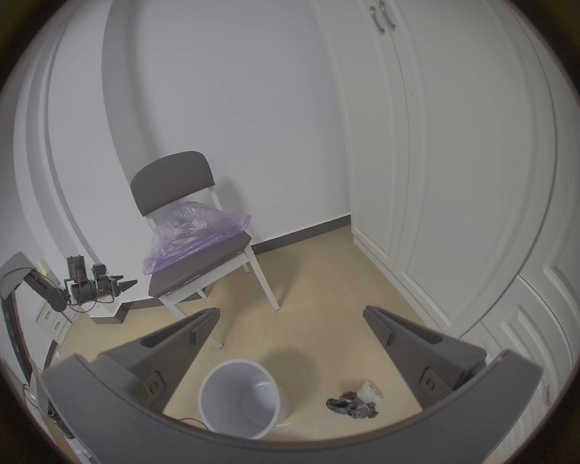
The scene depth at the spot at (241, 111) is six hundred ninety-three millimetres.
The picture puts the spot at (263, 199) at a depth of nine hundred sixty-three millimetres.
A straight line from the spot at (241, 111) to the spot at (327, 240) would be nine hundred seventy-four millimetres long.
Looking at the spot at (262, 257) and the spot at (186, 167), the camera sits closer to the spot at (186, 167).
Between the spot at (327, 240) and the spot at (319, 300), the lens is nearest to the spot at (319, 300).
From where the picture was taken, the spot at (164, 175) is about five hundred fifty-six millimetres away.
